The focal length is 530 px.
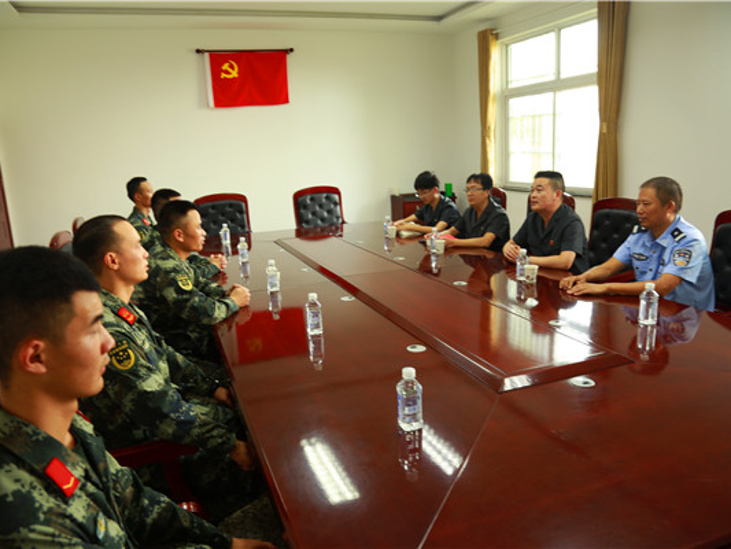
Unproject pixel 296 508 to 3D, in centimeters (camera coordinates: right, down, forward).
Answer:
(-13, 43, 98)

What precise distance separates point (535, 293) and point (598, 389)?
1005 mm

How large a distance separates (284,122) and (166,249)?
468 cm

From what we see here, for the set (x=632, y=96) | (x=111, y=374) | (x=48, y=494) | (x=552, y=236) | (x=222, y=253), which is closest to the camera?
(x=48, y=494)

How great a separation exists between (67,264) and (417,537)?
752 millimetres

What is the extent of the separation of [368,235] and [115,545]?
3439 mm

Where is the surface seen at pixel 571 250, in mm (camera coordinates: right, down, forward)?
(1126, -131, 2922)

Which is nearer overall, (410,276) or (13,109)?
(410,276)

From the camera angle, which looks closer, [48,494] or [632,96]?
[48,494]

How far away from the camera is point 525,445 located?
1.16m

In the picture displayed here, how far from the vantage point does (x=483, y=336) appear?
70.8 inches

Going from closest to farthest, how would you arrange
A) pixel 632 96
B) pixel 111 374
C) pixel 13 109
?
1. pixel 111 374
2. pixel 632 96
3. pixel 13 109

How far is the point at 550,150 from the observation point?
612 cm

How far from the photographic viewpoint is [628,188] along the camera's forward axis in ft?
16.3

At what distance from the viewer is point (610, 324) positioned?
190cm

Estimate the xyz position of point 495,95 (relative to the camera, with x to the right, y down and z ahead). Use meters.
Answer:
(1.63, -2.24, 6.65)

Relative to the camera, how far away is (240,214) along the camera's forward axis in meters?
5.09

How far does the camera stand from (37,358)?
2.71 feet

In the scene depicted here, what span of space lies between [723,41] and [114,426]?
4.68 m

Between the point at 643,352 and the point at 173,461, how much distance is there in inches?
56.2

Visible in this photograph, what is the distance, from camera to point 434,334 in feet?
6.01

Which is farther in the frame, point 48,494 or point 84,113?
point 84,113

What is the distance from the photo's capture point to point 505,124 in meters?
6.80
